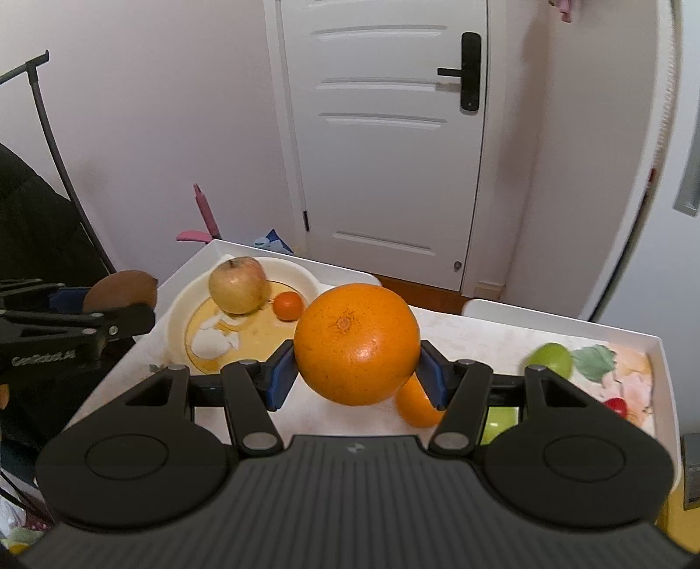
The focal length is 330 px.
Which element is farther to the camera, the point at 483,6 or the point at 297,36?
the point at 297,36

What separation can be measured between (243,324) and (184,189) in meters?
0.725

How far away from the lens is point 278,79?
1114 millimetres

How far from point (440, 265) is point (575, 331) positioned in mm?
1104

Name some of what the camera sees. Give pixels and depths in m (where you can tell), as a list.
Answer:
- small mandarin [288,305]: 0.366 m
- white tray [665,394]
- bowl [302,269]: 0.409 m
- apple [239,285]: 0.355 m
- kiwi [120,289]: 0.169 m
- floral cloth [626,372]: 0.271 m

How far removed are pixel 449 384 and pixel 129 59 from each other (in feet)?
3.163

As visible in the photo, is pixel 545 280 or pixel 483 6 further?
pixel 483 6

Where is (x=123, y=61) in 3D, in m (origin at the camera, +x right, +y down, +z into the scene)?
(-0.589, -0.540, 0.542)

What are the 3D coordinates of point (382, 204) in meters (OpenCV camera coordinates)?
(0.119, -0.280, 1.327)

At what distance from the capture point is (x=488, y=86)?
867 millimetres

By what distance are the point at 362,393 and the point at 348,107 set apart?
119.9cm

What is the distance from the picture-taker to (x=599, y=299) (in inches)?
14.04

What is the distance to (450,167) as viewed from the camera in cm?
111.1

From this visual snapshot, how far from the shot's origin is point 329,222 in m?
1.496

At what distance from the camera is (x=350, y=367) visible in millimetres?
113

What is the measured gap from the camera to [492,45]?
0.774 meters

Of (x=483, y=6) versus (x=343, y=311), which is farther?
(x=483, y=6)

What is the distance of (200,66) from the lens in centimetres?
78.7
